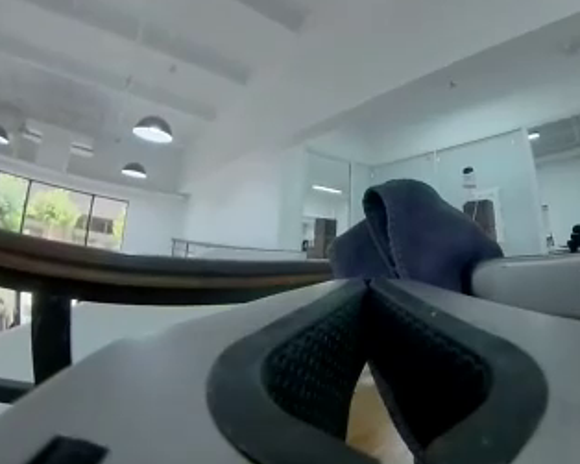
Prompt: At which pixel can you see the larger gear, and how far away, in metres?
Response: I can't tell, because I don't see any larger gear.

